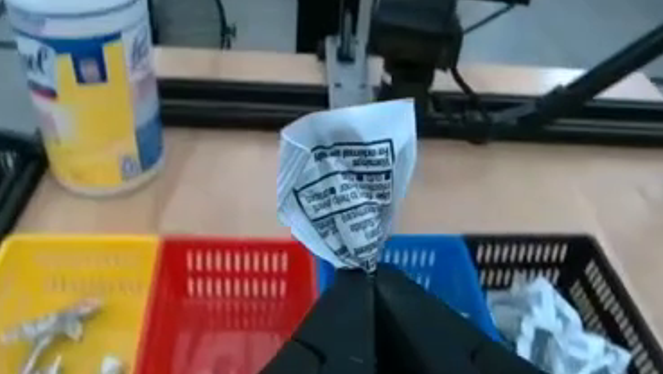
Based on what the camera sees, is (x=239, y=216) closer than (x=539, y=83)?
Yes

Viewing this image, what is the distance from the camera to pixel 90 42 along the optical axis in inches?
17.00

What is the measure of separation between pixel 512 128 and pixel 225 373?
0.410m

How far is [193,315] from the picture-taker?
0.437 m

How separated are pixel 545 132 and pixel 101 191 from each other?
0.467m

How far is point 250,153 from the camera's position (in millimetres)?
599

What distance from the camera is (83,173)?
50.6cm

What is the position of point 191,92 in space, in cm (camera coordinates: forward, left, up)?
(65.0, 15.9, 10.6)

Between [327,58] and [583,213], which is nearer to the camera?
[583,213]

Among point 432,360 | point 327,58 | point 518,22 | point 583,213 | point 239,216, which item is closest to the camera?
point 432,360

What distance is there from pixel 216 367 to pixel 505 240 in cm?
24.0

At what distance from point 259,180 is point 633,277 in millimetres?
346

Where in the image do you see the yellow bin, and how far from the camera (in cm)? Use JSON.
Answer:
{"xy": [38, 338], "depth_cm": 39.6}

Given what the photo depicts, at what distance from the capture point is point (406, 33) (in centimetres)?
56.9

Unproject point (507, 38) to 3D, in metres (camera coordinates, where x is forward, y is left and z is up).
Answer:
(2.791, -0.834, 0.705)

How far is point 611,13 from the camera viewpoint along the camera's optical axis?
10.221 ft

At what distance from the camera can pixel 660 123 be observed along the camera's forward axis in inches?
26.95

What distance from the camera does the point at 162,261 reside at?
16.12 inches
